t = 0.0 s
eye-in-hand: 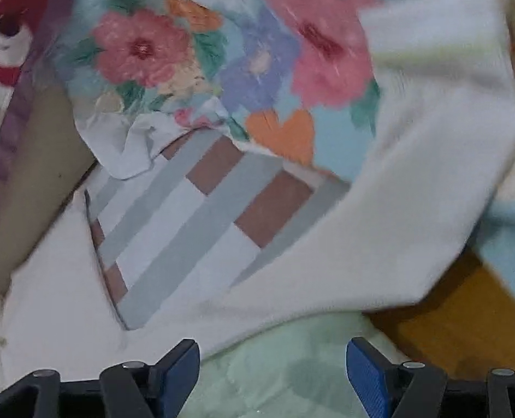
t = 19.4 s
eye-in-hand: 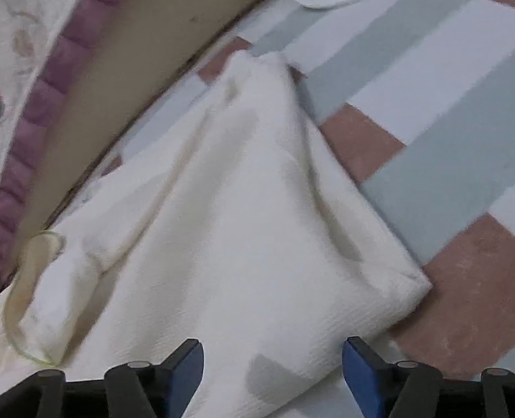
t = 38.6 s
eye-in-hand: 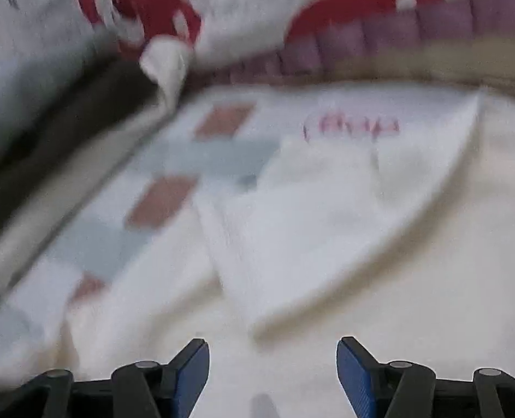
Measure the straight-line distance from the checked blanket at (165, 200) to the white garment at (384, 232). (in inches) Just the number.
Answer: 9
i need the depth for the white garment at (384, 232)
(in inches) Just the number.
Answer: 10
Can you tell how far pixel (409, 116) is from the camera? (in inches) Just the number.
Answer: 13
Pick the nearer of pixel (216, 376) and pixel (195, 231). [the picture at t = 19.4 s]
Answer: pixel (216, 376)
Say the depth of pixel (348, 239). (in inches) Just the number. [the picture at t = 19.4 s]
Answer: 7
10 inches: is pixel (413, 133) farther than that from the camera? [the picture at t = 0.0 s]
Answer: No.
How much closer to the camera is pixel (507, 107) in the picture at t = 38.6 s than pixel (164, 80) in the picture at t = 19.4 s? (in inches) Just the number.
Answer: 8
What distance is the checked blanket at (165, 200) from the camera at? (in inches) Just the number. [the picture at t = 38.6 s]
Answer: 16
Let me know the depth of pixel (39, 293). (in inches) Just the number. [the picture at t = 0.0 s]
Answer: 22
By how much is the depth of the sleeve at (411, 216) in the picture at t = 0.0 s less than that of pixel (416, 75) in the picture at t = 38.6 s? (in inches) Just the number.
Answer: 7
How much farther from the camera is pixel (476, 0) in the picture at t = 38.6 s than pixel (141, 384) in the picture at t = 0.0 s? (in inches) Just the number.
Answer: 8
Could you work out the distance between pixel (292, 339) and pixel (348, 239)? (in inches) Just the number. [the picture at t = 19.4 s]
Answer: 2
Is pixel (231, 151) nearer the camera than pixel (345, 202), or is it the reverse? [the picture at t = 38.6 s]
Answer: pixel (345, 202)
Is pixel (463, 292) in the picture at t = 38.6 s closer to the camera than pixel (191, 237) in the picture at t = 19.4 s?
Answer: Yes.
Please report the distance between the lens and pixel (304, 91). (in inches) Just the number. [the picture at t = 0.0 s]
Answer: 13
